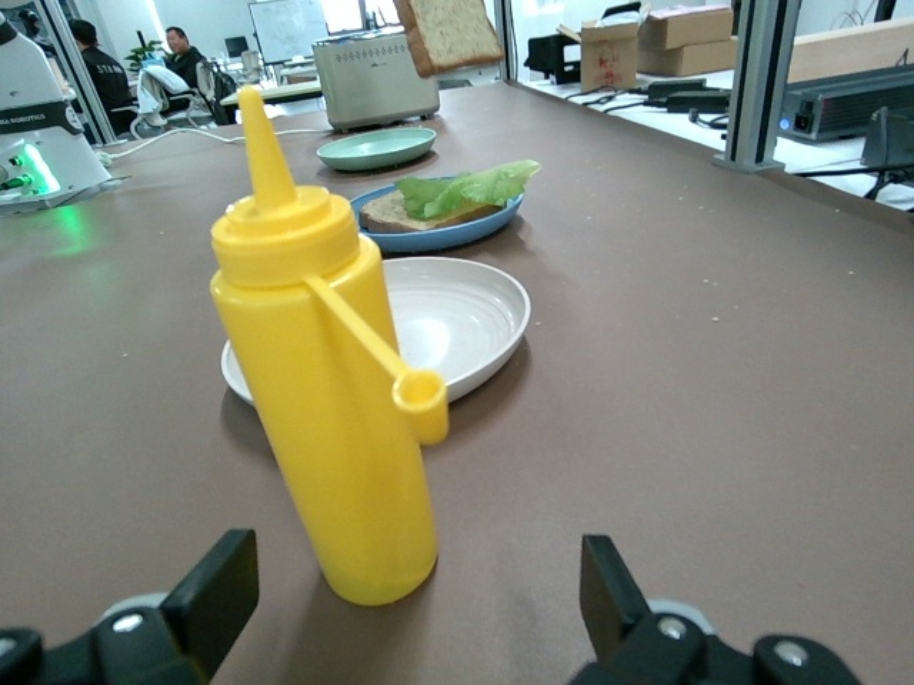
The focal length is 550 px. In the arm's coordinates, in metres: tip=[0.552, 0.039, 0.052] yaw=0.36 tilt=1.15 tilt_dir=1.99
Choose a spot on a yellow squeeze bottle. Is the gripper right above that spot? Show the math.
Yellow squeeze bottle: at (347, 413)
Where the gripper would land: (424, 545)
Error right in the picture: about -0.015 m
Error up in the picture: about 0.013 m
Picture right, in the arm's axes = (cos(yaw), sin(yaw)) = (cos(0.36), sin(0.36)) = (0.936, 0.352)
Picture up, in the arm's axes = (-sin(yaw), cos(yaw)) = (-0.352, 0.936)
Move = error right * picture right + error up * picture up = -0.015 * (0.936, 0.352) + 0.013 * (-0.352, 0.936) = (-0.019, 0.007) m
New position = tip + move = (0.552, 0.039) + (-0.019, 0.007) = (0.533, 0.046) m
Distance to move = sqrt((-0.019)^2 + 0.007^2) = 0.02025 m
Lined up (within 0.02 m)? 0.02025 >= 0.02, so no
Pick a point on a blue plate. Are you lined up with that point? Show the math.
Blue plate: at (436, 239)
Where the gripper would land: (424, 545)
Error right in the picture: about -0.013 m, after correcting for the viewing angle (in raw pixels, the point is right of the landing spot)
Error up in the picture: about 0.367 m
Picture right, in the arm's axes = (cos(yaw), sin(yaw)) = (cos(0.36), sin(0.36)) = (0.936, 0.352)
Picture up, in the arm's axes = (-sin(yaw), cos(yaw)) = (-0.352, 0.936)
Move = error right * picture right + error up * picture up = -0.013 * (0.936, 0.352) + 0.367 * (-0.352, 0.936) = (-0.141, 0.339) m
New position = tip + move = (0.552, 0.039) + (-0.141, 0.339) = (0.411, 0.378) m
Distance to move = sqrt((-0.141)^2 + 0.339^2) = 0.367 m
Lined up (within 0.02 m)? 0.367 >= 0.02, so no
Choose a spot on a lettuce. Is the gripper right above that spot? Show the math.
Lettuce: at (430, 199)
Where the gripper would land: (424, 545)
Error right in the picture: about -0.017 m
Error up in the picture: about 0.424 m
Picture right, in the arm's axes = (cos(yaw), sin(yaw)) = (cos(0.36), sin(0.36)) = (0.936, 0.352)
Picture up, in the arm's axes = (-sin(yaw), cos(yaw)) = (-0.352, 0.936)
Move = error right * picture right + error up * picture up = -0.017 * (0.936, 0.352) + 0.424 * (-0.352, 0.936) = (-0.165, 0.391) m
New position = tip + move = (0.552, 0.039) + (-0.165, 0.391) = (0.387, 0.430) m
Distance to move = sqrt((-0.165)^2 + 0.391^2) = 0.424 m
Lined up (within 0.02 m)? 0.424 >= 0.02, so no
